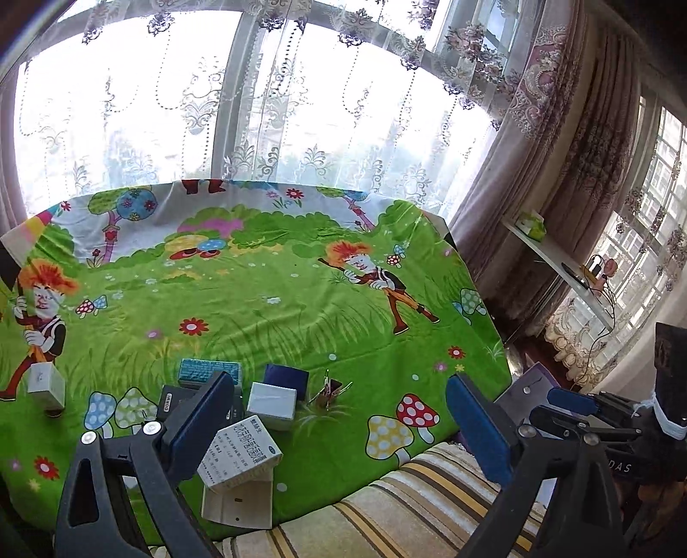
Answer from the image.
Operator: Next: depth of the point at (479, 90) minus depth of the point at (454, 299).
Robot: 17.2 cm
Operator: Could you estimate how far the point at (417, 108) is from the camera?
Robot: 64.8 cm
Operator: Need the camera-distance difference: the point at (384, 91) minus the point at (222, 260).
Robot: 14.5 cm
Operator: Compute the depth of the point at (192, 96) in camera coordinates.
Robot: 41.5 cm
Operator: Give me the depth of the point at (525, 111).
Robot: 61.5 cm
